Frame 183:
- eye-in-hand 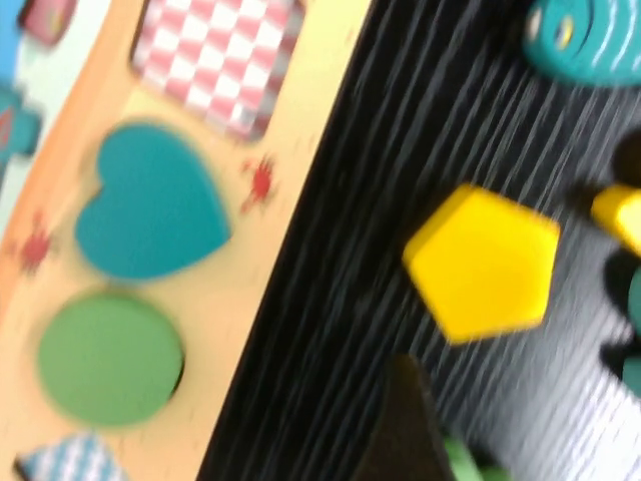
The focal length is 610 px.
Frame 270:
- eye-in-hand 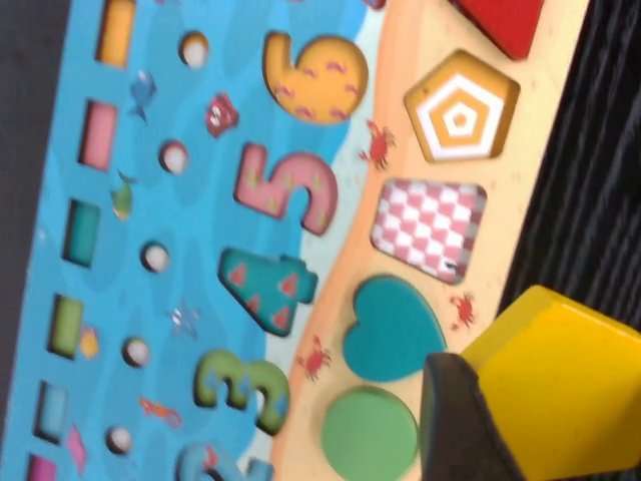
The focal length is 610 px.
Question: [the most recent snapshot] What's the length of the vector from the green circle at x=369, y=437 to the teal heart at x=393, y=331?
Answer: 4.1 cm

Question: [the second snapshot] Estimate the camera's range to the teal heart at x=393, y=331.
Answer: 21.6 cm

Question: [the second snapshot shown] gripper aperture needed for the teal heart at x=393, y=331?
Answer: 3.7 cm

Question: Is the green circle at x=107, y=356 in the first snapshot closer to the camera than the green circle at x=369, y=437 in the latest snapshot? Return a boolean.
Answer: True

